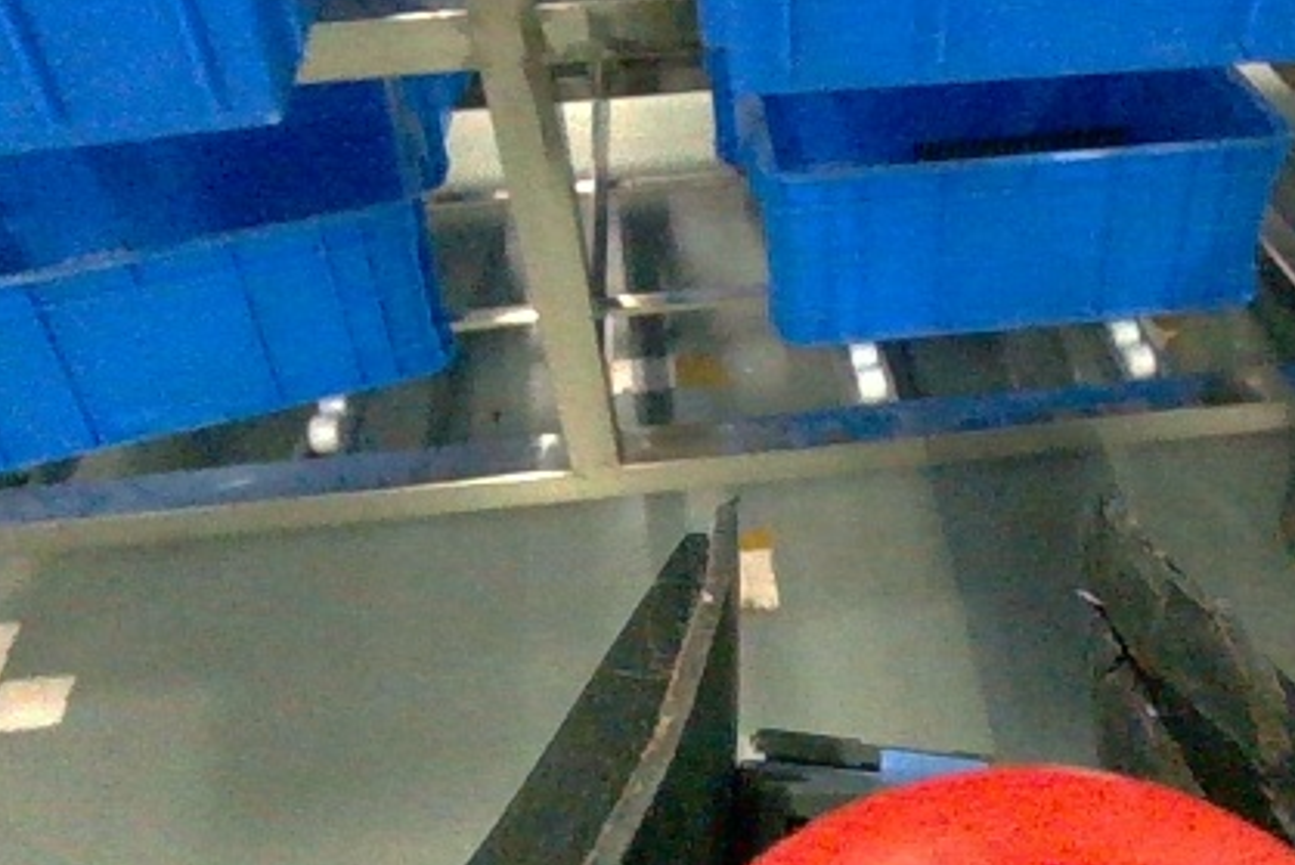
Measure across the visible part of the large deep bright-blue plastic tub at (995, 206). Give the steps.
Physical size: about 40.5 cm
Edge pixels: (764, 222), (1271, 188)
Size in pixels = sqrt((1271 - 764)^2 + (222 - 188)^2) = 508 px
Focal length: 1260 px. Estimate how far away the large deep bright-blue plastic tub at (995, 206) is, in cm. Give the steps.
Depth = focal length * physical size / size in pixels = 1260 * 40.5 / 508 = 100.5 cm
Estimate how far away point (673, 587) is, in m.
0.09
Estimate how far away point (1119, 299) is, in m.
1.05
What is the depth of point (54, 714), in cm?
109.4
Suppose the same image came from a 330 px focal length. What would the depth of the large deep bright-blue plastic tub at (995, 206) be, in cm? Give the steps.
Depth = focal length * physical size / size in pixels = 330 * 40.5 / 508 = 26.3 cm
